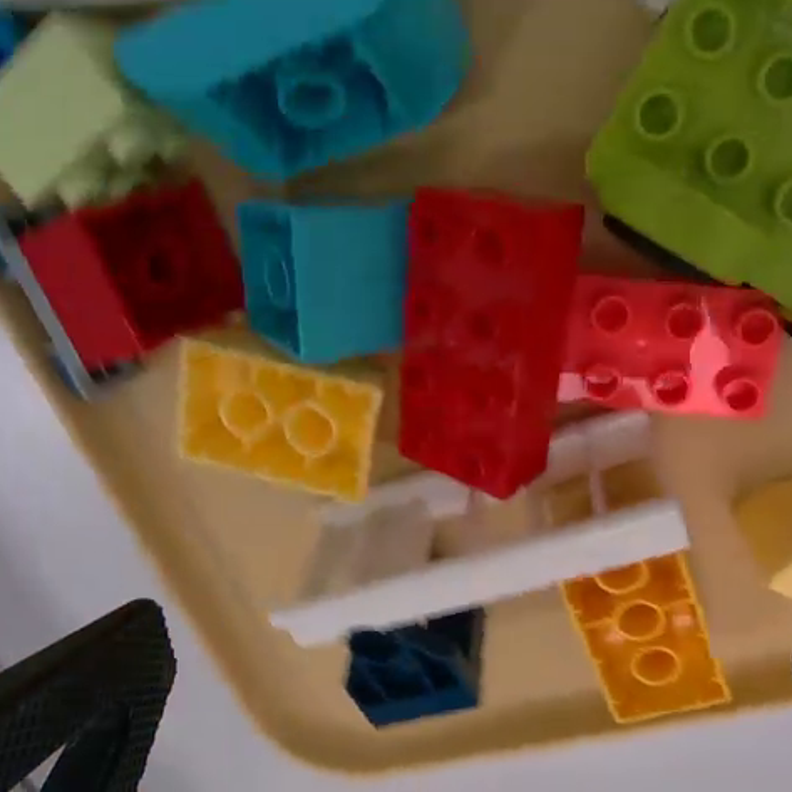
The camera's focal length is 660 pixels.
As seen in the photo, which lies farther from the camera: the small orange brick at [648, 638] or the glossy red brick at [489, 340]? small orange brick
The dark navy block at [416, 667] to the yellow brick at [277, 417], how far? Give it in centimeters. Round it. 7
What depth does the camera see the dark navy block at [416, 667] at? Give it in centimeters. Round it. 16
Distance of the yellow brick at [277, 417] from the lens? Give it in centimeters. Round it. 15
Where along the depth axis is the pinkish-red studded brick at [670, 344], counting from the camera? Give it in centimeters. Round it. 15
